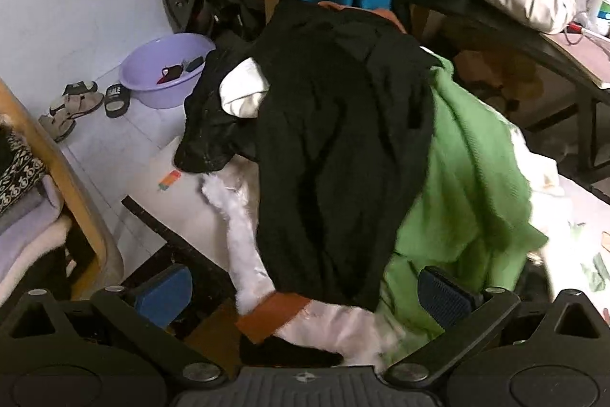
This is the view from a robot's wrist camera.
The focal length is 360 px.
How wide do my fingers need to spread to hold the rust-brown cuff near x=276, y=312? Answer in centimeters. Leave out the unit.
3.7
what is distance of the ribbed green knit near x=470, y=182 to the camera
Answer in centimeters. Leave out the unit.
31.8
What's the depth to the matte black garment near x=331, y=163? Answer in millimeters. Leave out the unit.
366
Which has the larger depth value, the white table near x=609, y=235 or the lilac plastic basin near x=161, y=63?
lilac plastic basin
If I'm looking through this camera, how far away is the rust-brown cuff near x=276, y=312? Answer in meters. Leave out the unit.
0.388
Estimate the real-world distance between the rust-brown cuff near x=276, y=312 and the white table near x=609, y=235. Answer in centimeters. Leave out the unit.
61.6
